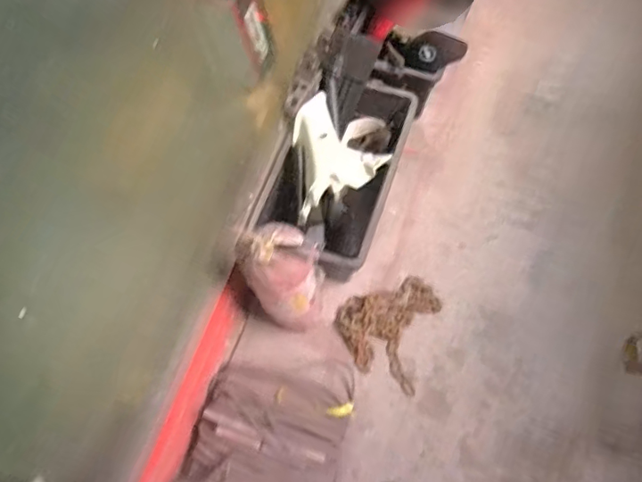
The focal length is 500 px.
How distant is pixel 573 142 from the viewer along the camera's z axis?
161.6 centimetres

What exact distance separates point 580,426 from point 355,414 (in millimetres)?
548

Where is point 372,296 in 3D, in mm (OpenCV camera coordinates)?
(142, 154, 1387)

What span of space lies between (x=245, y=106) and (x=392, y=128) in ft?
1.45

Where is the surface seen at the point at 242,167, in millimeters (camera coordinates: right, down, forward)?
(-198, -184, 1257)

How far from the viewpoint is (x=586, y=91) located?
1.64 meters

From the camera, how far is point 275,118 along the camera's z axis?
1364 millimetres

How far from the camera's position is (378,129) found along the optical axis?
58.81 inches

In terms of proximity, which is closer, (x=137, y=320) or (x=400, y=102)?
(x=137, y=320)

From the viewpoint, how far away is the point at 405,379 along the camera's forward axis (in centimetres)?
129.9

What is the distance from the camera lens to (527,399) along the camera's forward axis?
1273 millimetres

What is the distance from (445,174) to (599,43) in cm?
76.5

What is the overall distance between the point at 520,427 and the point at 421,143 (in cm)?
87.7

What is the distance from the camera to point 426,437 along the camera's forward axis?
124.6 cm

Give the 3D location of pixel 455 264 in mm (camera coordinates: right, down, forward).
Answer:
(384, 68, 1434)

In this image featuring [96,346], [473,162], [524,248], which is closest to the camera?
[96,346]

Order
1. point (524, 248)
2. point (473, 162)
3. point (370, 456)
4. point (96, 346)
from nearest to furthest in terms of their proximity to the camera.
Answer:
1. point (96, 346)
2. point (370, 456)
3. point (524, 248)
4. point (473, 162)

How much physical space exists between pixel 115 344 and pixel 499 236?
1.05 meters

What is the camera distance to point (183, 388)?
1.14 m

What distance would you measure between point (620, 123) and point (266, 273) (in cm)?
127.2

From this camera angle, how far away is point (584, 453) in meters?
1.19

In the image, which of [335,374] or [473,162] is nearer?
[335,374]

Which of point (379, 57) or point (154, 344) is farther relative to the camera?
point (379, 57)
